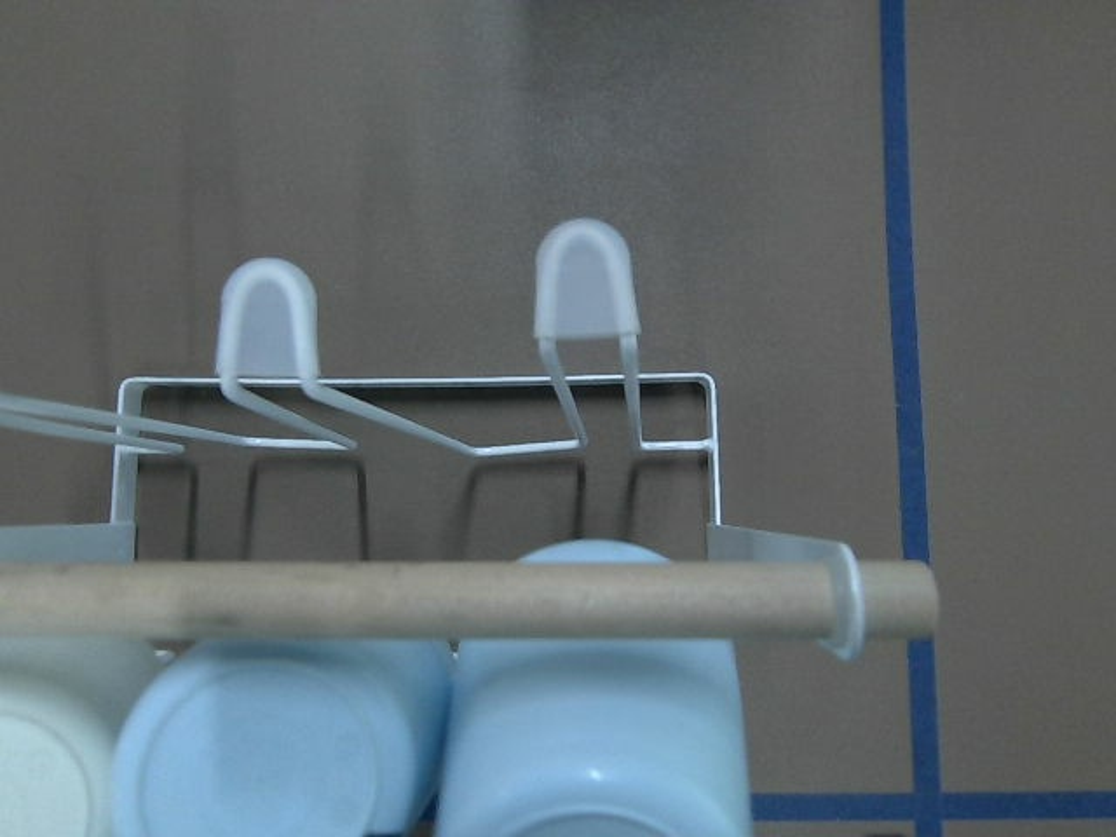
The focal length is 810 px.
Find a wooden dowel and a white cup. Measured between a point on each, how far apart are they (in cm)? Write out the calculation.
Wooden dowel: pixel (157, 600), depth: about 13.9 cm
White cup: pixel (579, 736), depth: about 15.2 cm
Difference in the image plane: about 7.8 cm
Depth difference = 15.2 - 13.9 = 1.3 cm
Total distance = sqrt(difference in the image plane^2 + depth difference^2) = sqrt(7.8^2 + 1.3^2) = 7.9 cm
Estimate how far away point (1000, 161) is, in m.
0.318
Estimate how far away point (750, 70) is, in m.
0.326
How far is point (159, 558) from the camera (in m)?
0.313
